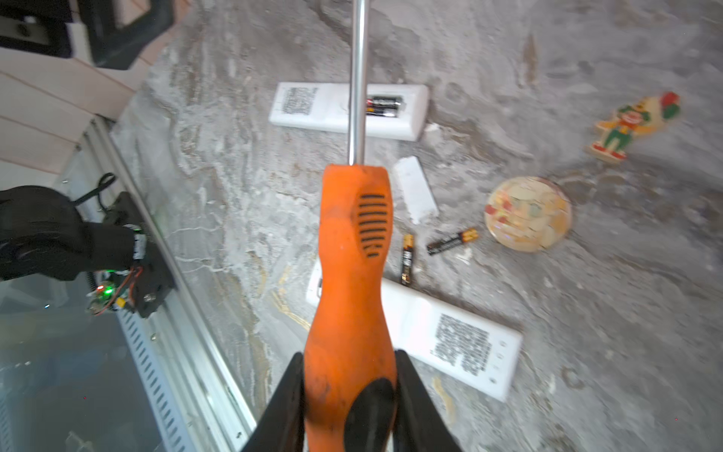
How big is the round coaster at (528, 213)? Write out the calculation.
Real span ≈ 5.7 cm
Opposite edges: (528, 176), (528, 252)
Span in the image = 252 - 176 = 76 px
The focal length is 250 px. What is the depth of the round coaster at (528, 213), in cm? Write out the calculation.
Depth = focal length * real span / span in the image = 250 * 5.7 / 76 = 18.8 cm
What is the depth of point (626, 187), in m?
0.186
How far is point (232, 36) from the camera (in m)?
0.382
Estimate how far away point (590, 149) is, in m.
0.197
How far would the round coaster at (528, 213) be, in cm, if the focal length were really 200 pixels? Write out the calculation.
Depth = focal length * real span / span in the image = 200 * 5.7 / 76 = 15.0 cm
